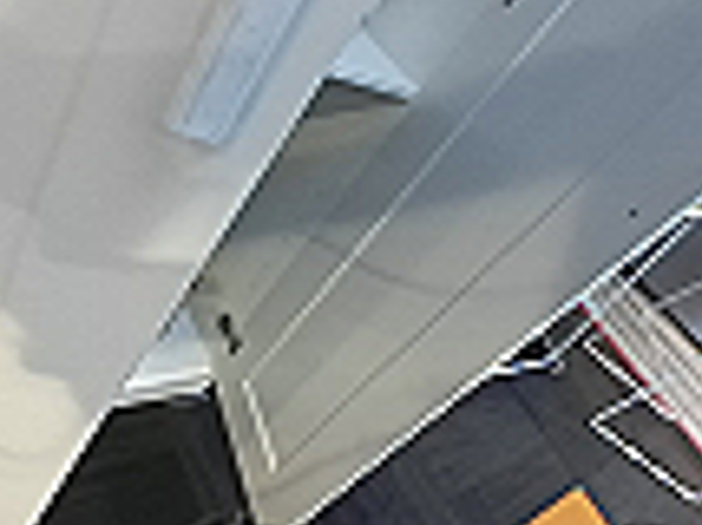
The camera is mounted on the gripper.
[request] How far is pixel (613, 390) away from pixel (580, 357)?
a. 0.090 meters b. 0.184 meters
[reply] b.
[request] Pixel (580, 357) is how far from the camera?
a. 1.040 meters b. 1.634 meters c. 2.568 meters
[reply] c.
[request] So how far away from us is pixel (613, 390) in this picture?
a. 2.518 meters b. 4.419 meters
[reply] a.
[request] I'd like the distance from the camera to pixel (521, 515).
a. 1.057 meters b. 1.632 meters c. 0.684 meters d. 2.521 meters
[reply] b.
[request] Quick one: depth of pixel (121, 462)?
a. 2.133 meters b. 1.086 meters
[reply] b.
[request] Need the camera-distance difference: pixel (62, 456) minus pixel (121, 298).
a. 0.090 meters b. 0.046 meters
[reply] a.
